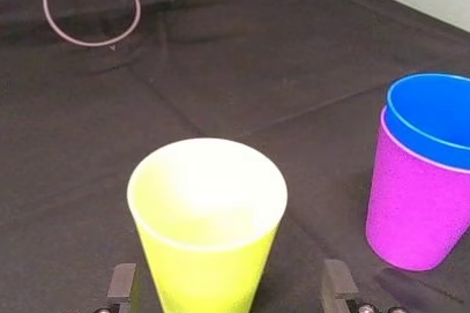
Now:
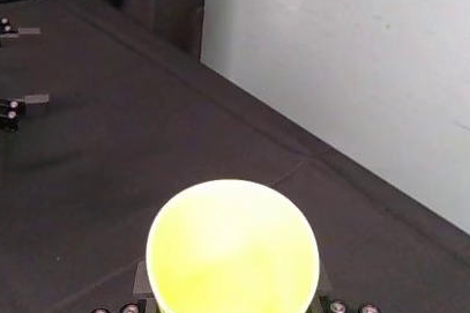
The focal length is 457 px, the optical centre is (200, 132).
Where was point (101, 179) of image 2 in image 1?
[259, 52]
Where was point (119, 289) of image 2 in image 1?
[292, 128]
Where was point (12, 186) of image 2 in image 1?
[177, 53]
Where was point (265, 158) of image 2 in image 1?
[419, 47]
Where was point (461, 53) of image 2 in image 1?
out of view
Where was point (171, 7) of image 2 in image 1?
out of view
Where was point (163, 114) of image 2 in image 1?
[309, 11]
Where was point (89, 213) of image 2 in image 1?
[253, 74]
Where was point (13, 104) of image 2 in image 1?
out of view
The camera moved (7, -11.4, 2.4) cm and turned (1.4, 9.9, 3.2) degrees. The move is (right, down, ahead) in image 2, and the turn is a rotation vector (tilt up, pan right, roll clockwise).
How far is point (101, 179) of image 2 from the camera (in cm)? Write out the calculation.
Same point in image 1: (259, 52)
Lens distortion: small
Without the rotation = (259, 52) rotated by (-1.4, -9.9, -3.2) degrees = (175, 63)
Disparity in y = 63 - 179 = -116 px
Pixels from centre = 63 - 132 = -69 px
Depth = (focal length · move down - pixels from centre · move ahead) / disparity = (457 · (-11.4) - (-69) · 2.4) / (-116) = (-5209.8 - (-165.6)) / (-116) = -5044.2 / (-116) = 43.5 cm
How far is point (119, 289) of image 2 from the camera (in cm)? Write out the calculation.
Same point in image 1: (292, 128)
Lens distortion: small
Without the rotation = (292, 128) rotated by (-1.4, -9.9, -3.2) degrees = (212, 136)
Disparity in y = 136 - 289 = -153 px
Pixels from centre = 136 - 132 = 4 px
Depth = (focal length · move down - pixels from centre · move ahead) / disparity = (457 · (-11.4) - 4 · 2.4) / (-153) = (-5209.8 - 9.6) / (-153) = -5219.4 / (-153) = 34.1 cm
